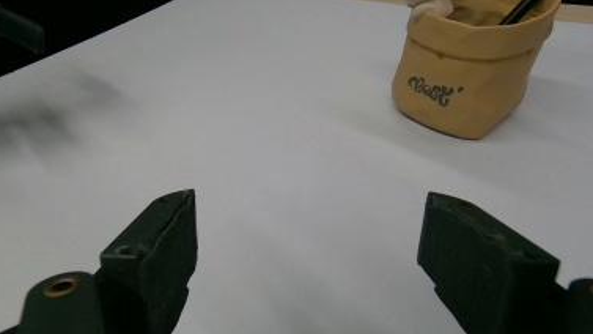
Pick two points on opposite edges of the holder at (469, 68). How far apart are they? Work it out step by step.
Physical size ≈ 7.5 cm
Edges: (407, 38), (529, 73)
Size in the image = √((529 − 407)² + (73 − 38)²) = 127 px
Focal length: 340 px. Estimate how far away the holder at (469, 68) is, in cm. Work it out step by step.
Distance = focal length × physical size ÷ size in the image = 340 × 7.5 ÷ 127 = 20.1 cm
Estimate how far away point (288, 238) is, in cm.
20.3
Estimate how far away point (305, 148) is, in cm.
25.7
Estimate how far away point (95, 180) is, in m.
0.284
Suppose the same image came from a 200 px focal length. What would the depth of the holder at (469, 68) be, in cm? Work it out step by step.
Distance = focal length × physical size ÷ size in the image = 200 × 7.5 ÷ 127 = 11.8 cm
